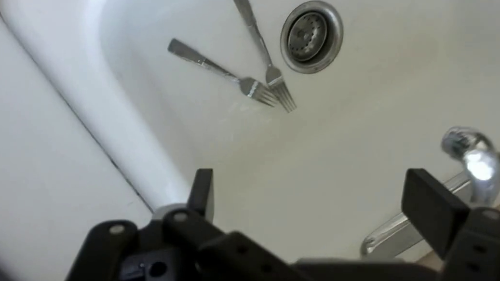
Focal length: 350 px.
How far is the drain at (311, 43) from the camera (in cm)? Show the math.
Physical span ≈ 11.1 cm
Opposite edges: (311, 1), (311, 73)
Span in pixels = 73 − 1 = 72 px
Distance from the camera = focal length × physical span ÷ span in pixels = 350 × 11.1 ÷ 72 = 54.0 cm
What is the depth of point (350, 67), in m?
0.604
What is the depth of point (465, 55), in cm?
64.6
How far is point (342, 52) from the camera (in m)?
0.591
